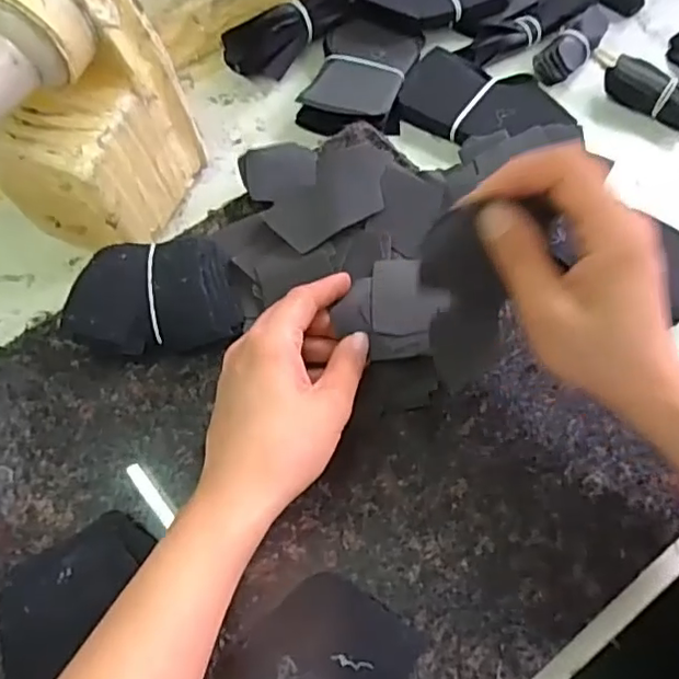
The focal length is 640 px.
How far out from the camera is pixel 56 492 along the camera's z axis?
39.0 cm

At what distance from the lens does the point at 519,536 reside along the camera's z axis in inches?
14.43

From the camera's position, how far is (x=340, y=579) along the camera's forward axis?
36.1cm

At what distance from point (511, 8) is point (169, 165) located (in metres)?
0.326

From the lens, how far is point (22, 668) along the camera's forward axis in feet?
1.106

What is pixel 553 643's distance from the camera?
0.342 m

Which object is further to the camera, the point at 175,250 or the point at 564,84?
the point at 564,84

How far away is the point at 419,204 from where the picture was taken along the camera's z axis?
1.376ft

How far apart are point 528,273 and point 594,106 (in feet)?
0.964

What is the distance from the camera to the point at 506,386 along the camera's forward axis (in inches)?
15.88

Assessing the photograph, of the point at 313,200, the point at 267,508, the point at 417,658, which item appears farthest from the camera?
the point at 313,200

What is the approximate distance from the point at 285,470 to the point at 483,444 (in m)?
0.142

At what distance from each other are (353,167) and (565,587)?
0.289 metres

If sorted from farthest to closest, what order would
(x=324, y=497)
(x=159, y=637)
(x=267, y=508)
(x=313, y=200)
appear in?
(x=313, y=200)
(x=324, y=497)
(x=267, y=508)
(x=159, y=637)

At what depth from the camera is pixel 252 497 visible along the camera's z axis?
29.4 centimetres

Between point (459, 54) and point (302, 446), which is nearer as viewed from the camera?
point (302, 446)

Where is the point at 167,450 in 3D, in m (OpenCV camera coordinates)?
(-0.107, 0.069, 0.398)

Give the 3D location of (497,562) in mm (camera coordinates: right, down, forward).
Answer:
(89, 126, 361)

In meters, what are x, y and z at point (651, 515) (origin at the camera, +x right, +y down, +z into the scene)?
(0.178, 0.101, 0.367)

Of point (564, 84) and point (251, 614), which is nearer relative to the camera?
point (251, 614)

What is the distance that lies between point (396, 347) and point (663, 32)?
1.386 ft

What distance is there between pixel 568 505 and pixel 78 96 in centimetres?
38.8

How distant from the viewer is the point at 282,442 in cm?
30.6
